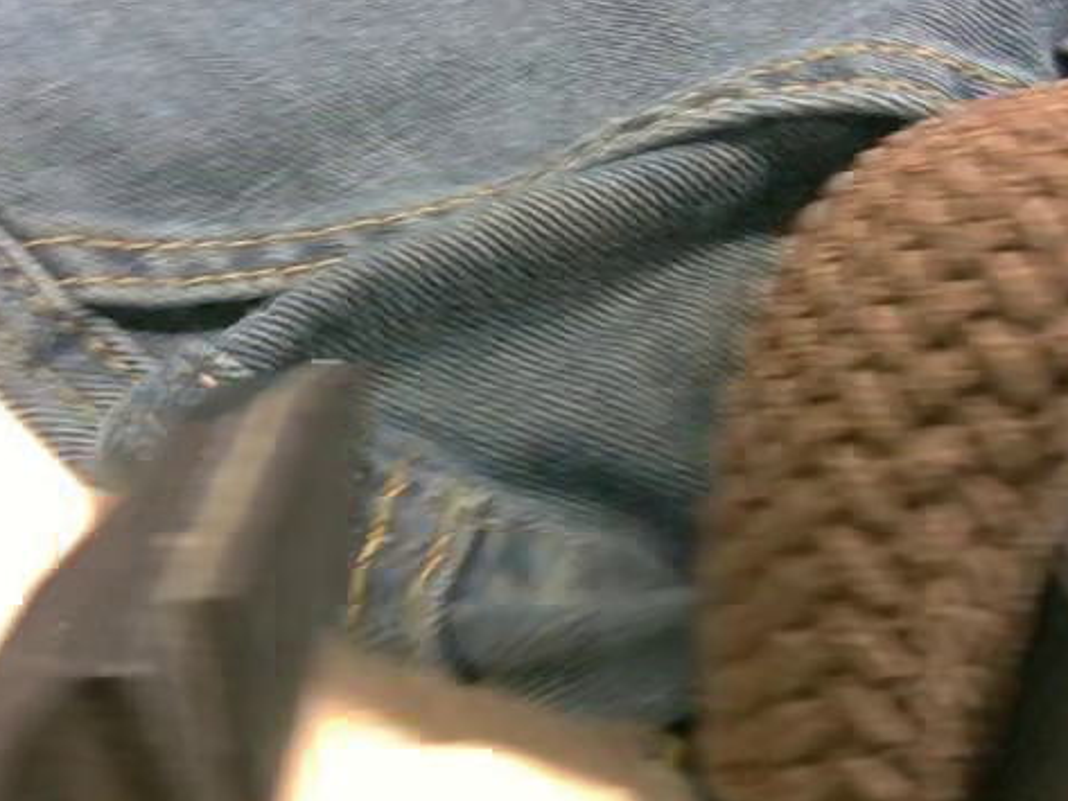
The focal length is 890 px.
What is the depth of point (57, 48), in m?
0.128
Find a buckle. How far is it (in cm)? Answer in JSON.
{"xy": [109, 757], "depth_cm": 5.5}
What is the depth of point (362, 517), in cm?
9.0
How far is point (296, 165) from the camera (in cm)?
11.7
